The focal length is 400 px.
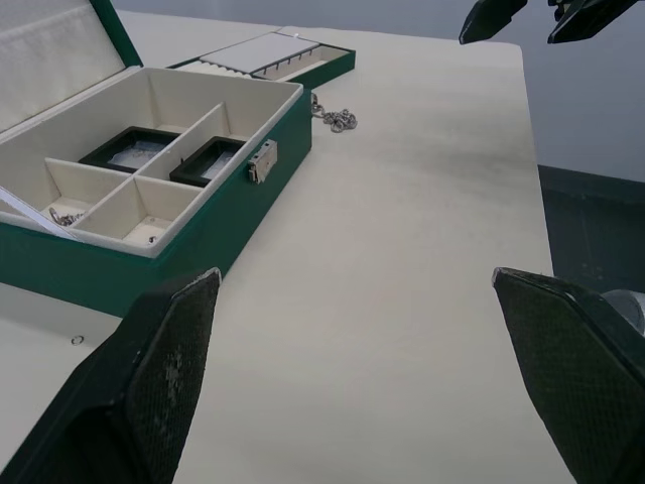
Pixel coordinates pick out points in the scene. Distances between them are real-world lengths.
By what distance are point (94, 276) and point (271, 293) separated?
9.7 centimetres

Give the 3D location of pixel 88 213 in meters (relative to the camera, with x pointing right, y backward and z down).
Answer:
(-0.142, -0.237, -0.017)

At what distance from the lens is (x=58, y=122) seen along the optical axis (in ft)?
0.950

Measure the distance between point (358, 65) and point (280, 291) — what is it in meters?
0.426

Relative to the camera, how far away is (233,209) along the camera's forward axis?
0.242 m

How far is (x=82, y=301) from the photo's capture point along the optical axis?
0.222 m

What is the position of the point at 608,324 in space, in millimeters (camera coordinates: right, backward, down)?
(49, -67, 14)

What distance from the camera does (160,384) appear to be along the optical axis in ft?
0.213

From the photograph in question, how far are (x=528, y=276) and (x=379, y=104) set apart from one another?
402 millimetres

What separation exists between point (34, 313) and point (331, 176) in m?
0.231

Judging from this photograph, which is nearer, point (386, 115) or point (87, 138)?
point (87, 138)

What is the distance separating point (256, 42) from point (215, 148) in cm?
29.5

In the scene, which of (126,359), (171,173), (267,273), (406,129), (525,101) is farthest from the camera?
(525,101)

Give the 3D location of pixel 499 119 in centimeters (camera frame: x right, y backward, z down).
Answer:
(19.6, -43.6, -13.5)

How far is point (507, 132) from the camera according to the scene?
0.414 metres

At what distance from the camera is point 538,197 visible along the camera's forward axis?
1.071 feet

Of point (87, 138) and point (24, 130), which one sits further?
point (87, 138)

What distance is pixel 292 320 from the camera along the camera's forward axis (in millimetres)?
229

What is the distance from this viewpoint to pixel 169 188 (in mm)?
263

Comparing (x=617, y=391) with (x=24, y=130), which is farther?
(x=24, y=130)

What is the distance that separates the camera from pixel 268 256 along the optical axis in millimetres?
268

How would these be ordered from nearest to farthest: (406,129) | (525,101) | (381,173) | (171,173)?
(171,173), (381,173), (406,129), (525,101)
